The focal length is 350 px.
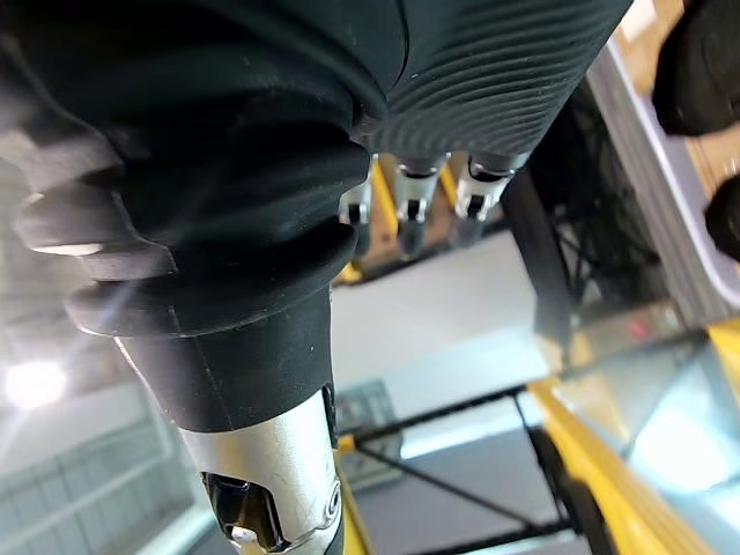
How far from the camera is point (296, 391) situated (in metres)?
0.08

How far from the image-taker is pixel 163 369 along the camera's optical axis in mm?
69

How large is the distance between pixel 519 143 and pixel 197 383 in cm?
9.2

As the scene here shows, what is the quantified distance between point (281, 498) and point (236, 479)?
0.042 ft

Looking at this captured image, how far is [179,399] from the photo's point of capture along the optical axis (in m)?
0.07

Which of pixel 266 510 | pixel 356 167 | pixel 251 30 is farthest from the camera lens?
pixel 266 510

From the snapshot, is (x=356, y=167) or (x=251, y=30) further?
(x=356, y=167)

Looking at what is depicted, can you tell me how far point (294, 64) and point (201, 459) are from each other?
0.08 m

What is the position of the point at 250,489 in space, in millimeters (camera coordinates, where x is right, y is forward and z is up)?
(-26, 81, -46)

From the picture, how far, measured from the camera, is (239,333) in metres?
0.07

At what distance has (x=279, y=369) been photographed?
75 mm

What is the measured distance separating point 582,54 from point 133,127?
0.07m

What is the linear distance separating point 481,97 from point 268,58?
1.63 inches

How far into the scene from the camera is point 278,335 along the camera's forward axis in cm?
7.1

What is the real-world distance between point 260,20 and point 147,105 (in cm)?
1.8

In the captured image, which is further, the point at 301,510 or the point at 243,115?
the point at 301,510

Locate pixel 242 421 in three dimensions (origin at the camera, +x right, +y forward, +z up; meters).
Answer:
(-0.026, 0.076, -0.028)

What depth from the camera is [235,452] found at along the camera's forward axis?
77mm

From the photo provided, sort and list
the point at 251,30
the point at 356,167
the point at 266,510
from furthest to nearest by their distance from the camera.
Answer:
the point at 266,510, the point at 356,167, the point at 251,30

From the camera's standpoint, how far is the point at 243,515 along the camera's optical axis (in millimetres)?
82

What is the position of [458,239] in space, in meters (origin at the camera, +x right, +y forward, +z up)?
(0.049, 0.175, 0.027)

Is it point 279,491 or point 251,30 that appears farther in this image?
point 279,491

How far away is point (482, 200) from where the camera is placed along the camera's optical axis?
5.80 inches
